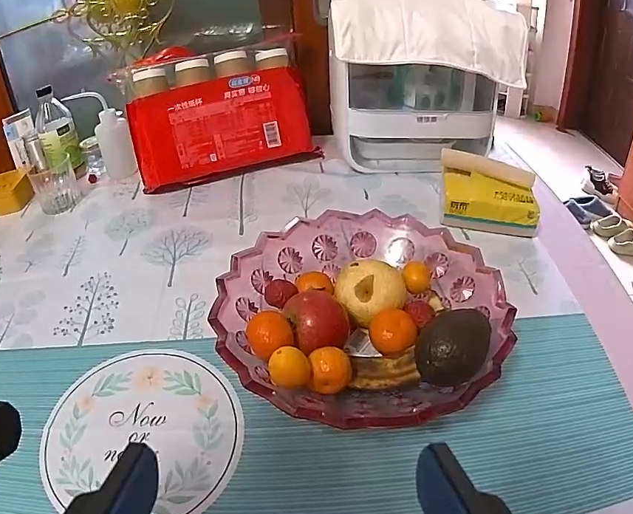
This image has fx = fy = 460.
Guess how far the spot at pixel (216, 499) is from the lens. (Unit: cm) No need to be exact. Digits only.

32

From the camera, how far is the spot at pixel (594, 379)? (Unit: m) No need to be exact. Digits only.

0.39

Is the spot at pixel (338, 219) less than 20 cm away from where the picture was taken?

No

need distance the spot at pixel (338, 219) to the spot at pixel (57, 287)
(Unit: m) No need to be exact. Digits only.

0.38

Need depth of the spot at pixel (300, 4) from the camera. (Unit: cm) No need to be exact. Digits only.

72

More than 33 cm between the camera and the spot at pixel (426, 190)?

Yes

